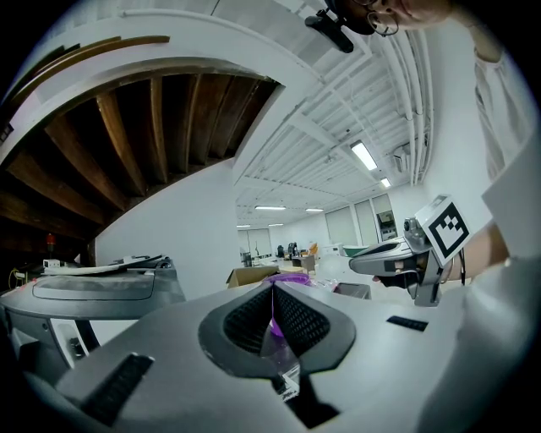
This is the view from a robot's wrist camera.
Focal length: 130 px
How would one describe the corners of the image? The corners are dark, as is common with a wide-angle lens.
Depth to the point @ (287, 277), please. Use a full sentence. The camera sees the point @ (287, 277) at a depth of 44 cm.
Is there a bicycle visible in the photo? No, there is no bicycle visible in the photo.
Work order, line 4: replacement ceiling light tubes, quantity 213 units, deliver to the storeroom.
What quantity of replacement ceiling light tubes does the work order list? 213 units
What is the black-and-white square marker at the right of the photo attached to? It is attached to a grey and white device held at the right.
